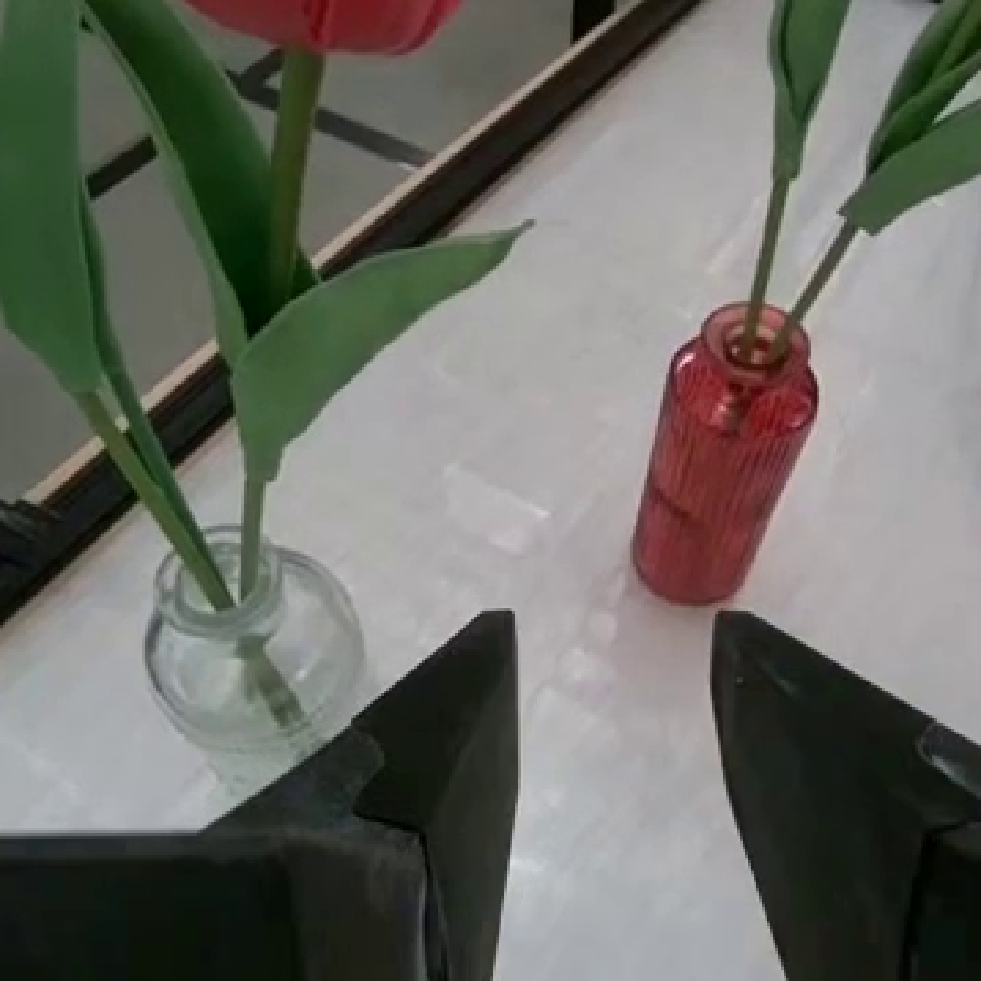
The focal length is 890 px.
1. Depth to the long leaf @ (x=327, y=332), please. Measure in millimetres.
126 millimetres or so.
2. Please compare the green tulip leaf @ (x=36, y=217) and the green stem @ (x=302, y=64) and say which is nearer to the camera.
The green stem.
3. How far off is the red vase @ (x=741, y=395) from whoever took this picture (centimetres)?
I'd say 28.7 centimetres.
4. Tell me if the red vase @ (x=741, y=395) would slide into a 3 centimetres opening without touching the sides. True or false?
False
